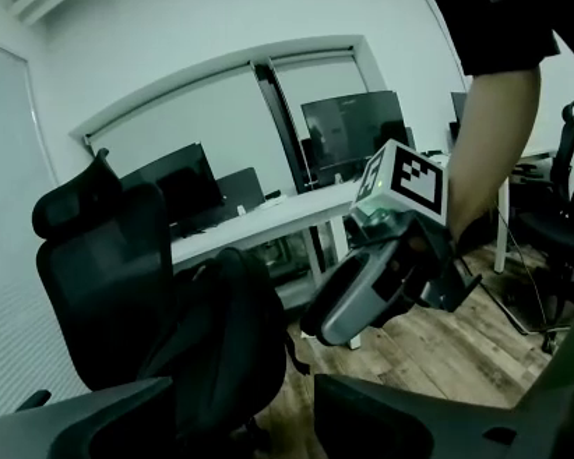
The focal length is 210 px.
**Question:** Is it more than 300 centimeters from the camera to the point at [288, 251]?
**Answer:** No

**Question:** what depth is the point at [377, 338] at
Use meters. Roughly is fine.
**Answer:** 1.08 meters

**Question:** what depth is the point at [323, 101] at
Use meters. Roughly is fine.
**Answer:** 1.17 meters

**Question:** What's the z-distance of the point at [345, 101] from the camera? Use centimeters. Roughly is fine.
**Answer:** 120 centimeters

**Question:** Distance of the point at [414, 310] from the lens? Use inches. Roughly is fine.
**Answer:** 48 inches

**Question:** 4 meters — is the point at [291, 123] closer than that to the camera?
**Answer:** Yes

